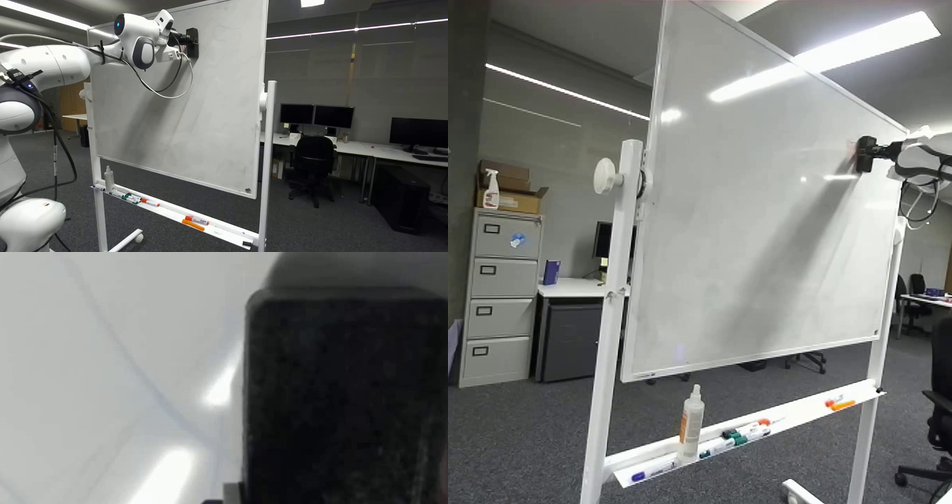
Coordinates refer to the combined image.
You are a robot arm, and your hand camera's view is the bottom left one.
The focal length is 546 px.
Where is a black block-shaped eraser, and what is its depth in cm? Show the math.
Position in the image: (348, 424)
Opposite edges: (243, 446), (439, 470)
Size in the image = √((439 - 243)² + (470 - 446)²) = 197 px
True size ≈ 5.0 cm
Distance from the camera = focal length × true size / size in the image = 546 × 5.0 / 197 = 13.9 cm
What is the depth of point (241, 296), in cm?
15.9
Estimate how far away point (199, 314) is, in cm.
16.3
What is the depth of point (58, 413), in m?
0.184
